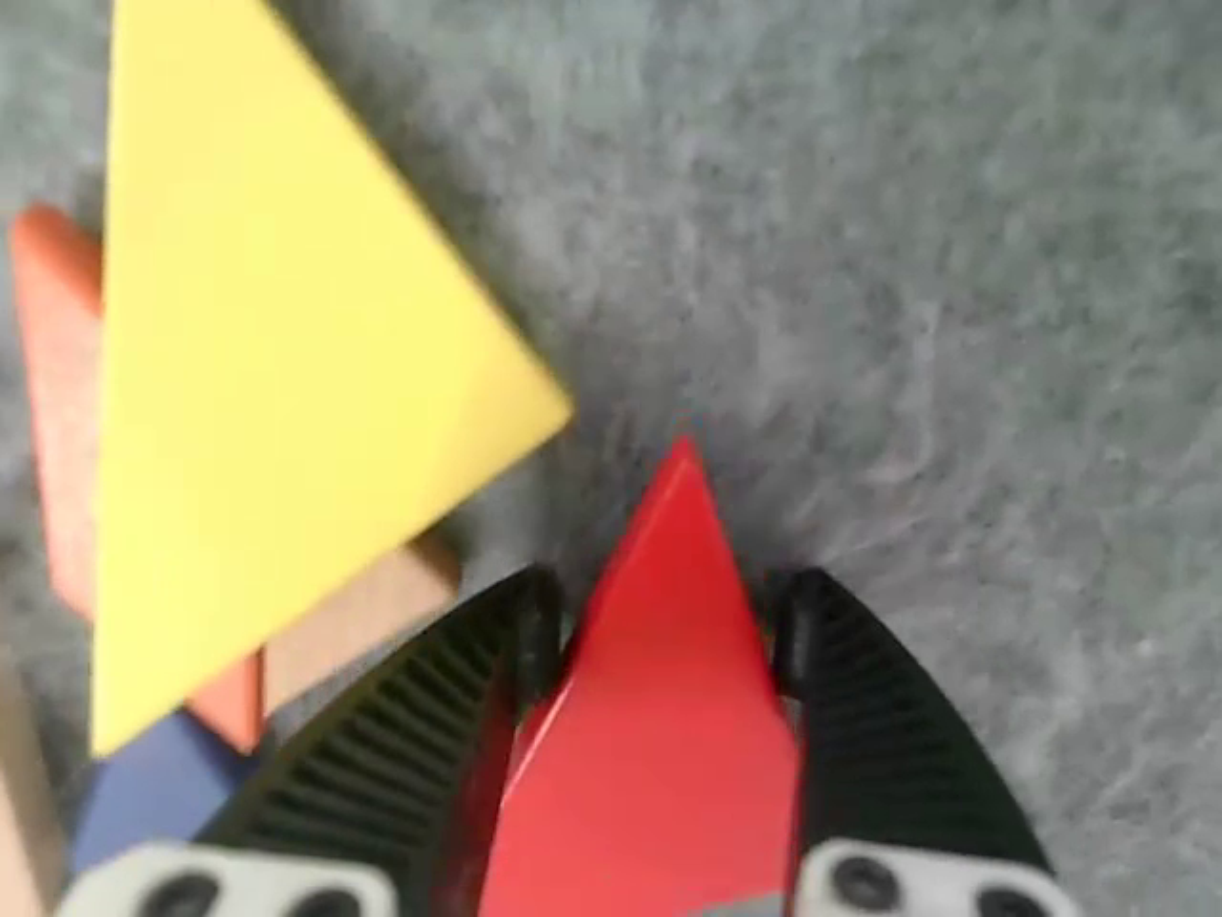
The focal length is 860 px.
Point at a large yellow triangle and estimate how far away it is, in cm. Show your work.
Pixel: (270, 365)
Endpoints: (104, 375), (562, 390)
Size in the image = √((562 - 104)² + (390 - 375)²) = 458 px
Physical size ≈ 4.8 cm
Distance = focal length · physical size / size in the image = 860 · 4.8 / 458 = 9.0 cm
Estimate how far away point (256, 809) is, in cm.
8.1
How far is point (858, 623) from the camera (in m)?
0.108
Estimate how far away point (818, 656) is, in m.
0.103
